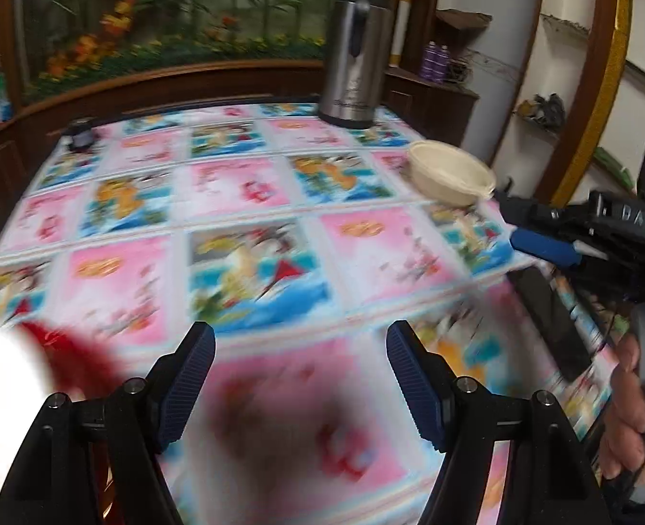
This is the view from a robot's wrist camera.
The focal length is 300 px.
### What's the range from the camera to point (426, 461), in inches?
6.9 inches.

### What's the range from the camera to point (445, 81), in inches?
51.4 inches.

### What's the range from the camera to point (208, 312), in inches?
9.3 inches.

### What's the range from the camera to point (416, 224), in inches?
14.2 inches.

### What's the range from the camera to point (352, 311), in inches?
10.2 inches.

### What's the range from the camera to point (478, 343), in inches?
9.9 inches.

